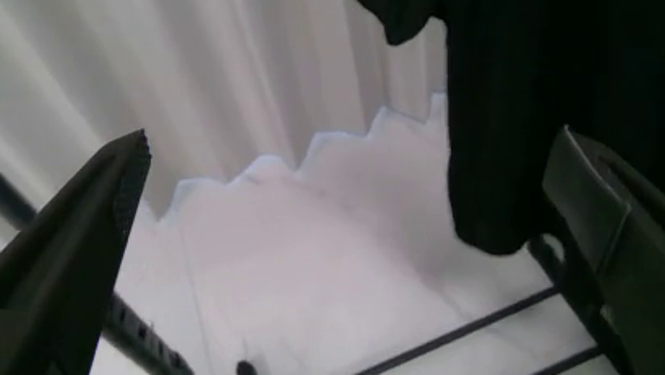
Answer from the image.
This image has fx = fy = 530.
Between pixel (x=210, y=228) and pixel (x=294, y=255), what's the distance? I need it in feet. Leave out the unit.
Answer:
0.8
How far away from the viewer does pixel (x=210, y=228) sit? I need it in feet. Leave out the unit.
Answer:
4.6
In this image, which is closer: pixel (x=109, y=171) or pixel (x=286, y=349)?
Answer:
pixel (x=109, y=171)
Compute the depth of pixel (x=377, y=306) in camera coordinates. I need it in feet. Leave out the unit.
Answer:
4.0
So how far away from us is pixel (x=325, y=284) in this picture? I need it in feet. Leave out the unit.
Answer:
4.2
How much distance separates the camera from pixel (x=565, y=297)? I need it in feet. Leave out the unit.
Answer:
3.8
